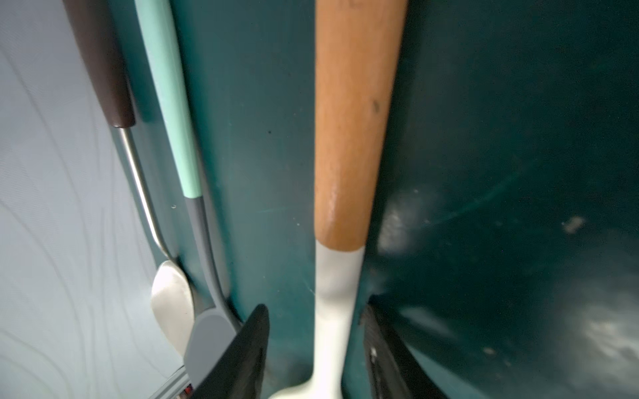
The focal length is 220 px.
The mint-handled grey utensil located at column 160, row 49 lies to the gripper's left.
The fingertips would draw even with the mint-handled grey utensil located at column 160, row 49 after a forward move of 6 cm.
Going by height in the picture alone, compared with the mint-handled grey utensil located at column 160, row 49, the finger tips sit lower.
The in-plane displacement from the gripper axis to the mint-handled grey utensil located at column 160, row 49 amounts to 8 cm left and 10 cm up.
